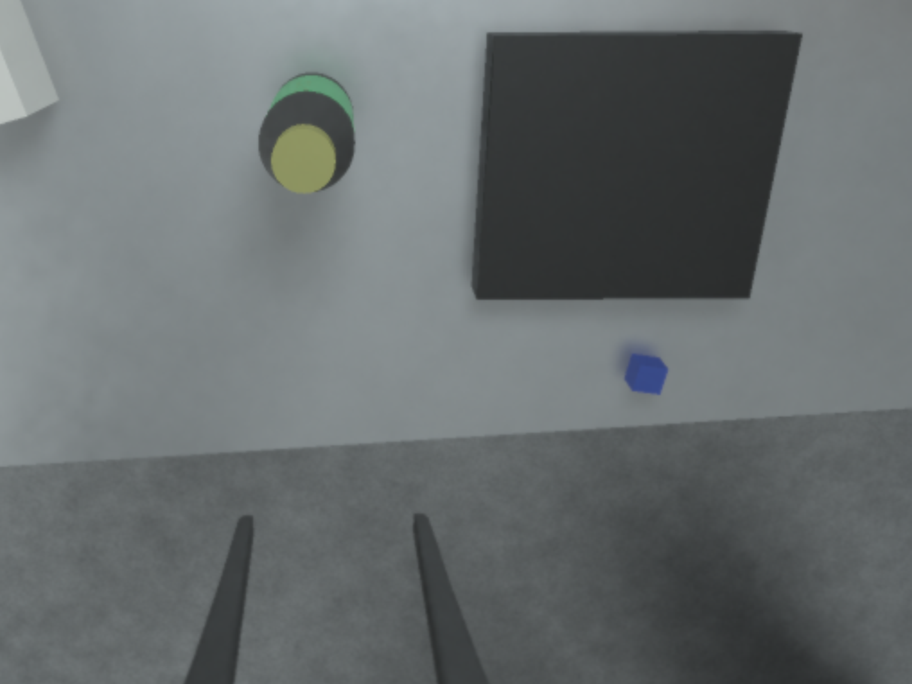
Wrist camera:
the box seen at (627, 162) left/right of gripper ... right
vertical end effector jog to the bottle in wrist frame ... 22 millimeters up
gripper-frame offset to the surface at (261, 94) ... 40 millimeters left, 22 millimeters up, 422 millimeters forward
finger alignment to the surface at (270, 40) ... 34 millimeters left, 53 millimeters up
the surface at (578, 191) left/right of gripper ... right
